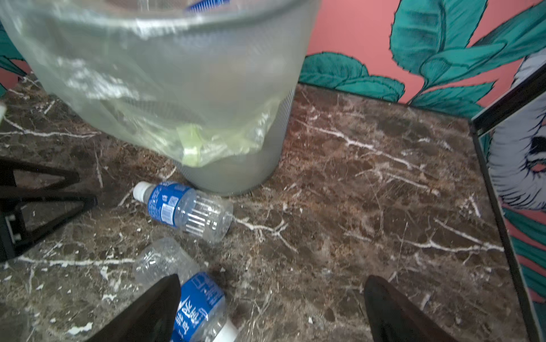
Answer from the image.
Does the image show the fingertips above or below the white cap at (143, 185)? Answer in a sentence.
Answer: The fingertips appear below the white cap at (143, 185) in the image.
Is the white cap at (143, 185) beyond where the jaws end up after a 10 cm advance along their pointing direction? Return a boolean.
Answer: True
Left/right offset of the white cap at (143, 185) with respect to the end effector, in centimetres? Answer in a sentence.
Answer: Lining my fingers up with the white cap at (143, 185) takes a sideways move of 20.7 cm to the left.
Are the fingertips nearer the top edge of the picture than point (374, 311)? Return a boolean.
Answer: True.
